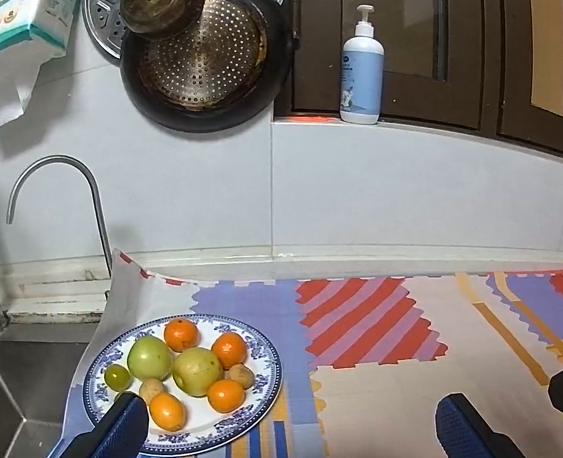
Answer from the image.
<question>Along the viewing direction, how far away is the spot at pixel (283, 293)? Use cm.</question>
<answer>51.8 cm or so.</answer>
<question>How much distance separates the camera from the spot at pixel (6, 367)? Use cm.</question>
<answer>Close to 36.6 cm.</answer>
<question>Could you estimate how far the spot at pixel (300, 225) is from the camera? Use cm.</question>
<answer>53.3 cm.</answer>
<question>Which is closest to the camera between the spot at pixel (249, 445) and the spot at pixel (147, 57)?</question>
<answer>Closer: the spot at pixel (249, 445)</answer>
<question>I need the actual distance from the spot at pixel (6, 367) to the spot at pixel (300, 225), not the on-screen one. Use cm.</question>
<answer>Estimated: 50.3 cm.</answer>
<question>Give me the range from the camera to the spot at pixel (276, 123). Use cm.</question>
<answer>That's 48.0 cm.</answer>
